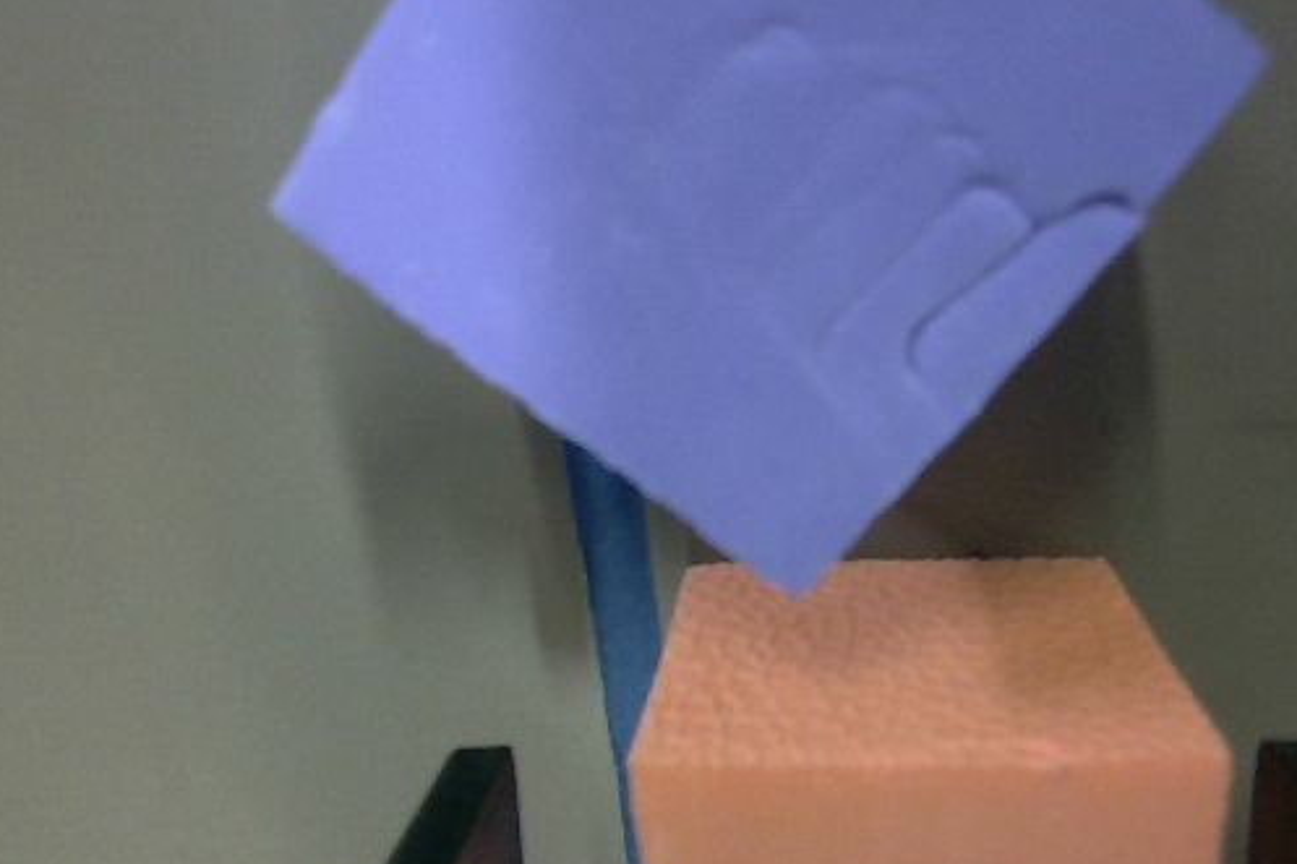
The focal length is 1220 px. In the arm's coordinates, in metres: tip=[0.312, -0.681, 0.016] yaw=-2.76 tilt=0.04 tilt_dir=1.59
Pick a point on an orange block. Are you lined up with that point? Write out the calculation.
Orange block: at (927, 784)
Going straight down, the gripper lands at: (885, 769)
Offset right in the picture ≈ 0.003 m
Offset up in the picture ≈ 0.018 m
Picture right, in the arm's axes = (cos(yaw), sin(yaw)) = (cos(-2.76), sin(-2.76)) = (-0.928, -0.372)
Picture up, in the arm's axes = (-sin(yaw), cos(yaw)) = (0.372, -0.928)
Move = offset right × picture right + offset up × picture up = 0.003 × (-0.928, -0.372) + 0.018 × (0.372, -0.928) = (0.004, -0.018) m
New position = tip + move = (0.312, -0.681) + (0.004, -0.018) = (0.316, -0.699) m
Length of the move = √(0.004² + (-0.018)²) = 0.018 m
Lined up (within 0.02 m)? 0.018 < 0.02, so yes
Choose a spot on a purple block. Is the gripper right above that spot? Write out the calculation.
Purple block: at (742, 150)
Going straight down, the gripper lands at: (885, 769)
Offset right in the picture ≈ -0.013 m
Offset up in the picture ≈ 0.078 m
Picture right, in the arm's axes = (cos(yaw), sin(yaw)) = (cos(-2.76), sin(-2.76)) = (-0.928, -0.372)
Picture up, in the arm's axes = (-sin(yaw), cos(yaw)) = (0.372, -0.928)
Move = offset right × picture right + offset up × picture up = -0.013 × (-0.928, -0.372) + 0.078 × (0.372, -0.928) = (0.041, -0.068) m
New position = tip + move = (0.312, -0.681) + (0.041, -0.068) = (0.353, -0.749) m
Length of the move = √(0.041² + (-0.068)²) = 0.079 m
Lined up (within 0.02 m)? 0.079 ≥ 0.02, so no
